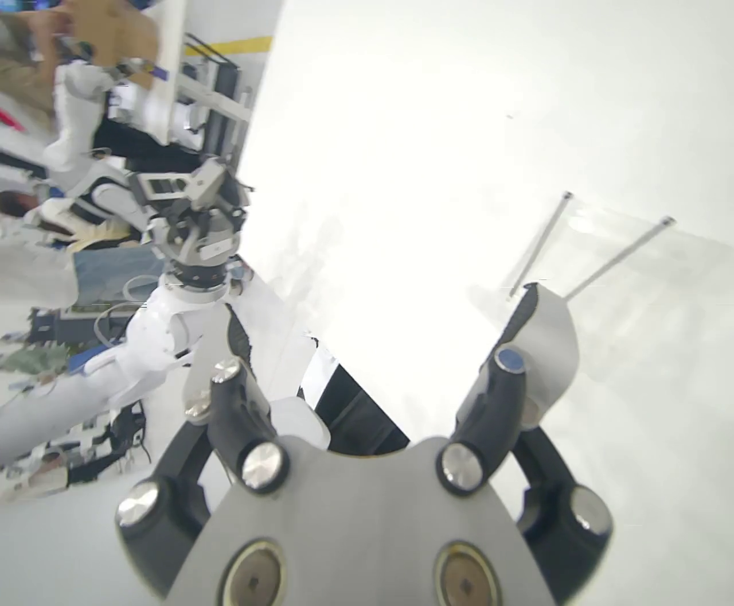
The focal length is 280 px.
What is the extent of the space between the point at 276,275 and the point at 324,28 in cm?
43.4

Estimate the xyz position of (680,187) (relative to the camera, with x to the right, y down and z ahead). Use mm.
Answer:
(225, -73, 189)

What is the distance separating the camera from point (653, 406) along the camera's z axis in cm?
19.3

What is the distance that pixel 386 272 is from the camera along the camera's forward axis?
345 mm

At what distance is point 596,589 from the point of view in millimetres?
203

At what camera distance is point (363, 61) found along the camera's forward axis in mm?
380

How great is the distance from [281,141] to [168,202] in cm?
26.9

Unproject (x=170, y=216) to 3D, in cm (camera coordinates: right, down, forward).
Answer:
(-20.2, -7.2, 25.4)

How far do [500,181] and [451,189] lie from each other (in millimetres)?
51

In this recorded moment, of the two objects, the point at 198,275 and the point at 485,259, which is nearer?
the point at 485,259

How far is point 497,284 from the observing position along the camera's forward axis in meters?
0.26

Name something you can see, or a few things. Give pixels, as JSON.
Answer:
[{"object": "clear stand", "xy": [641, 286]}]

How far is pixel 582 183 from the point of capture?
22.3cm

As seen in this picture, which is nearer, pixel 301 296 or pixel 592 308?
pixel 592 308

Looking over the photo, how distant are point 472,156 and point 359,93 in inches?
8.68

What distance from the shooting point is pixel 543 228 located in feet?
0.79

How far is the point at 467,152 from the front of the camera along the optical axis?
28.4 cm
